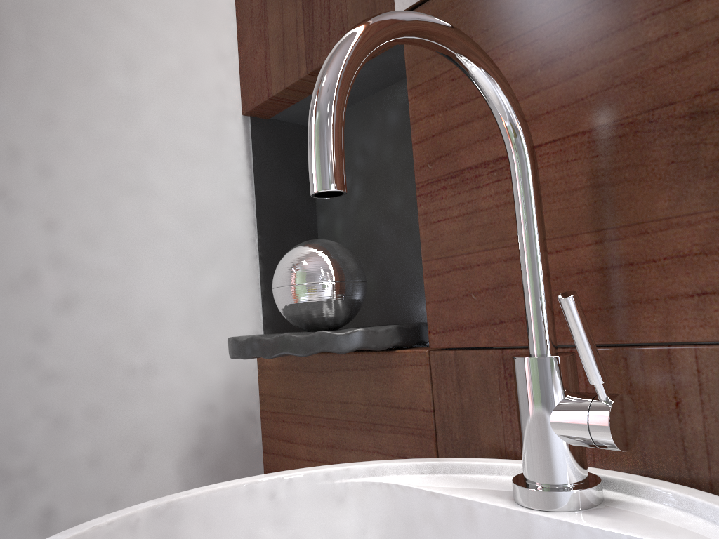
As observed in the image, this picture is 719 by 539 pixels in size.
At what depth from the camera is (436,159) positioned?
22.1 inches

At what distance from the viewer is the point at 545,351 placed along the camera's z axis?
41 cm

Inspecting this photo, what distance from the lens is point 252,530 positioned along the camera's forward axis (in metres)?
0.48

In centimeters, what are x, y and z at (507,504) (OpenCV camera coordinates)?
(10, 15, 41)

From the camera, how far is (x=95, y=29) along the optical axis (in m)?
0.73

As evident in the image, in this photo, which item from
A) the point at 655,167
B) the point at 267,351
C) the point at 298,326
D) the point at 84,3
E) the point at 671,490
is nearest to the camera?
the point at 671,490

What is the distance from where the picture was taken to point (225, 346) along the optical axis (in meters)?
0.78

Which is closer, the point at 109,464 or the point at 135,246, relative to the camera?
the point at 109,464

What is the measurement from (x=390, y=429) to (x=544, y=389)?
0.24 metres

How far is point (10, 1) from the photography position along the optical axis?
2.21 ft

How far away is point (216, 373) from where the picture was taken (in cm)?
77

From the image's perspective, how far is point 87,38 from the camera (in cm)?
72

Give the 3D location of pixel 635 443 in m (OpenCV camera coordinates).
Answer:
(0.19, 0.12, 0.42)

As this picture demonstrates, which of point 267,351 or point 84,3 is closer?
point 267,351

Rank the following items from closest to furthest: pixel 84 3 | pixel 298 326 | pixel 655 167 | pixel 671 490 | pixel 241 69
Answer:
pixel 671 490 < pixel 655 167 < pixel 298 326 < pixel 84 3 < pixel 241 69

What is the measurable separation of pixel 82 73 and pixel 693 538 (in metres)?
0.72

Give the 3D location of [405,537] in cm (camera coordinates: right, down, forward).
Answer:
(4, 21, 48)

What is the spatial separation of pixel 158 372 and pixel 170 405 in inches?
1.7

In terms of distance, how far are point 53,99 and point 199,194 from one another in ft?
0.63

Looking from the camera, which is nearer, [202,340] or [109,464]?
[109,464]

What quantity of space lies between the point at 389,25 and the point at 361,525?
1.22ft

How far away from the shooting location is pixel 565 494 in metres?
0.38

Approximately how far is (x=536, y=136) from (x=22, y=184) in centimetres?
52
